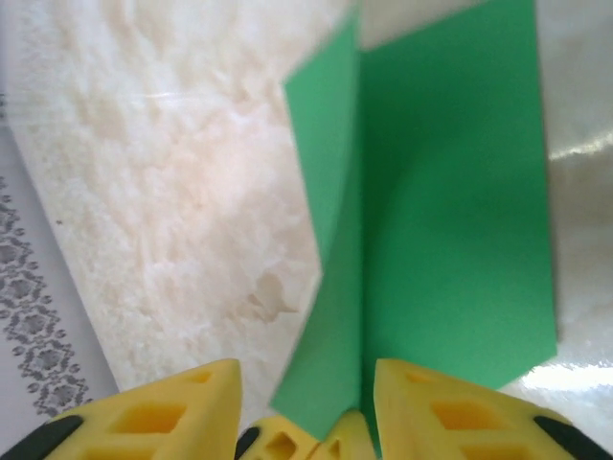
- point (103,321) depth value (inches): 20.3
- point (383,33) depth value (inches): 5.0
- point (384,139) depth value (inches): 5.3
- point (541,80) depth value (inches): 3.9
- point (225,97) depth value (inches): 7.7
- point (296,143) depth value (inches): 6.6
